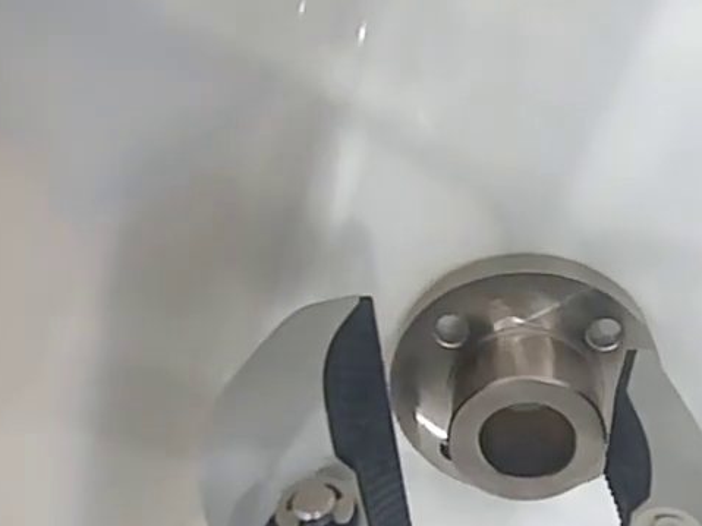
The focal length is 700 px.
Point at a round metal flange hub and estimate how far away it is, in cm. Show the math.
Position in the image: (506, 361)
Edge pixels: (469, 483), (556, 258)
Apparent span = √((556 - 469)² + (483 - 258)²) = 241 px
True span ≈ 4.6 cm
Depth = focal length × true span / apparent span = 700 × 4.6 / 241 = 13.4 cm
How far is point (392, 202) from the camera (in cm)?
12.9
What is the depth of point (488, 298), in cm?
13.0
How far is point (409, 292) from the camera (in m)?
0.138
